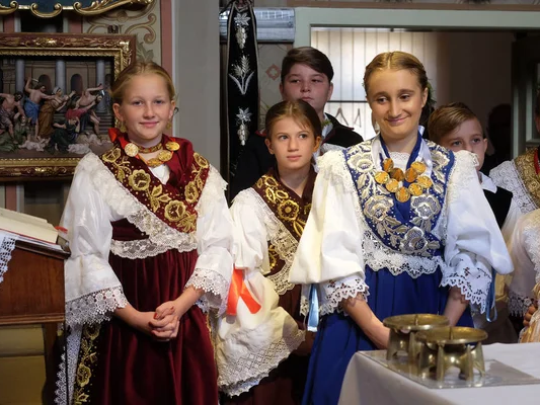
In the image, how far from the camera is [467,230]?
280cm

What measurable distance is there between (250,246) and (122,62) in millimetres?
1465

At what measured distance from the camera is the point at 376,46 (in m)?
9.14

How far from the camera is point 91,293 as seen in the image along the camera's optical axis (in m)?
3.00

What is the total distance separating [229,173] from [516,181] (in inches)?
67.8

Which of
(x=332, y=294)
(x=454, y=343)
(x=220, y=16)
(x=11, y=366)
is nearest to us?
(x=454, y=343)

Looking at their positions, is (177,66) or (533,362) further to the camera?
(177,66)

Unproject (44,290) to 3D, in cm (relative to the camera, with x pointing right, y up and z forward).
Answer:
(-64, -25, 252)

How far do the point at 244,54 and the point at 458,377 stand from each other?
3.45 meters

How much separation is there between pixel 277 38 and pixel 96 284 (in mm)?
2984

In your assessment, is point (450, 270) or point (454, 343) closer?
point (454, 343)

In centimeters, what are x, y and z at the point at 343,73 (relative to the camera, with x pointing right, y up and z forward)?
(76, 133, 906)

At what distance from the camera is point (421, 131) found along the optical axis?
2.98m

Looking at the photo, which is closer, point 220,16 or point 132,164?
point 132,164

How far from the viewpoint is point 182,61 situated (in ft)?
14.4

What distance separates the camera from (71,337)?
124 inches

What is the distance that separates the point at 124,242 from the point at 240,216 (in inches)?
18.4

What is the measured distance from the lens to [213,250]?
10.4ft

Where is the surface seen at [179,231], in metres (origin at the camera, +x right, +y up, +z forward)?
(-0.32, -0.10, 3.16)

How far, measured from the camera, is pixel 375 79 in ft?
9.51

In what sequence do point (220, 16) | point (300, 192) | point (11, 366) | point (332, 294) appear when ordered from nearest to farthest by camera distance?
point (332, 294), point (300, 192), point (11, 366), point (220, 16)

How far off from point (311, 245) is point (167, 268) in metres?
0.57

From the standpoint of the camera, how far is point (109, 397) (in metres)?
3.07
